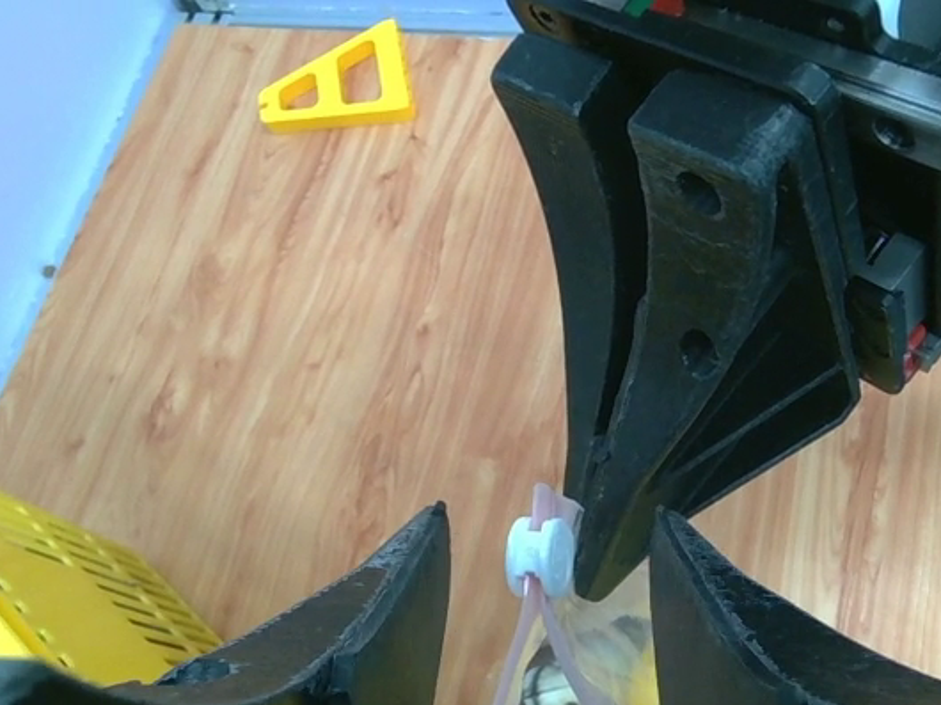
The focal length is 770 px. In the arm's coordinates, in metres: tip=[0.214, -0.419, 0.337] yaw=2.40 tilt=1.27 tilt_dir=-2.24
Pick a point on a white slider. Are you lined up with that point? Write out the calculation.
White slider: pixel (540, 549)
Going straight down, the gripper lands at: (551, 524)
Offset right in the picture ≈ -0.002 m
Offset up in the picture ≈ -0.006 m
Picture right, in the arm's axes = (cos(yaw), sin(yaw)) = (cos(2.40), sin(2.40)) = (-0.737, 0.675)
Picture up, in the arm's axes = (-sin(yaw), cos(yaw)) = (-0.675, -0.737)
Move = offset right · picture right + offset up · picture up = -0.002 · (-0.737, 0.675) + (-0.006) · (-0.675, -0.737) = (0.006, 0.003) m
Goal = tip + move = (0.214, -0.419) + (0.006, 0.003) = (0.220, -0.416) m
Length of the move = √(0.006² + 0.003²) = 0.007 m
Lined up (within 0.02 m)? 0.007 < 0.02, so yes
